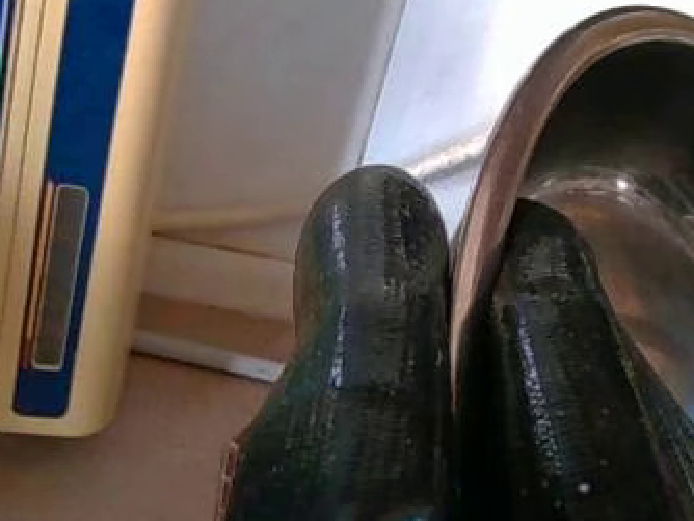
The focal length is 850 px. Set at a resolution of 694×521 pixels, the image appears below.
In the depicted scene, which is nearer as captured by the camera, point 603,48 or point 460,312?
point 460,312

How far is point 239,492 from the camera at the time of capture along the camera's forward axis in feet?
0.208

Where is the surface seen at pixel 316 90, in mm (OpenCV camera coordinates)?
(-16, -92, 453)

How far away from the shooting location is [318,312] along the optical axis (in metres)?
0.077

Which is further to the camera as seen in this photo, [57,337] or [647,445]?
[57,337]

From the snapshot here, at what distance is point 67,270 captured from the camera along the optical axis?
0.294 meters

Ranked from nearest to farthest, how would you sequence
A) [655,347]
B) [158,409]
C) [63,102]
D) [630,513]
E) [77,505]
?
[630,513] < [655,347] < [63,102] < [77,505] < [158,409]

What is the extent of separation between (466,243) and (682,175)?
0.405 ft

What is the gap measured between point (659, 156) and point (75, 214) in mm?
190

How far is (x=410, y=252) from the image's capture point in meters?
0.083

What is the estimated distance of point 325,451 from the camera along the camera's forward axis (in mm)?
62

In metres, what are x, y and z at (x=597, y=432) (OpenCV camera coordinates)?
(0.019, 0.013, 0.062)

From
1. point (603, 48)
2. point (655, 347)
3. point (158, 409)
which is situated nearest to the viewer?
point (603, 48)

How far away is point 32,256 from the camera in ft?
0.949

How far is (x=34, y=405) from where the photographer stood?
1.027 feet

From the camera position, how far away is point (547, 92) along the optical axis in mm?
107

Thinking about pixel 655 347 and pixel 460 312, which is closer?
pixel 460 312

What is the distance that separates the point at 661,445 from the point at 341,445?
0.024 metres

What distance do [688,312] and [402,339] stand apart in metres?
0.146

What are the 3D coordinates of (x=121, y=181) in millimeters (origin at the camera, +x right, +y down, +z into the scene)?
(-75, -27, 285)

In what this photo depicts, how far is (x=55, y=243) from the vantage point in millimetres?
289
